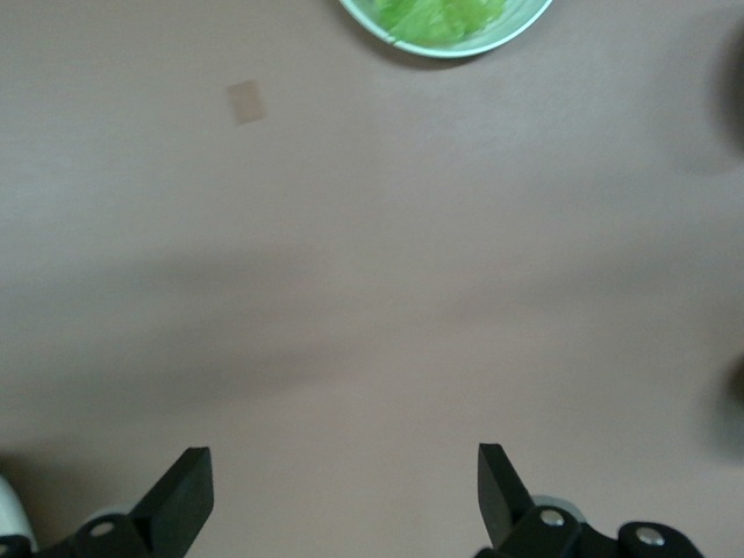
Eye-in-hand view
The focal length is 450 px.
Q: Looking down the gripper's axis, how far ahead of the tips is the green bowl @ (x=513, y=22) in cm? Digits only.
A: 19.4
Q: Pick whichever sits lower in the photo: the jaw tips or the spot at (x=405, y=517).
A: the spot at (x=405, y=517)
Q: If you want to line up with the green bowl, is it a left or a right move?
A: right
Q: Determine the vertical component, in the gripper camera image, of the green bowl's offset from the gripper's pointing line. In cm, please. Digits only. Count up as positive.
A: 24.3
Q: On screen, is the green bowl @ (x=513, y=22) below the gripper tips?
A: no
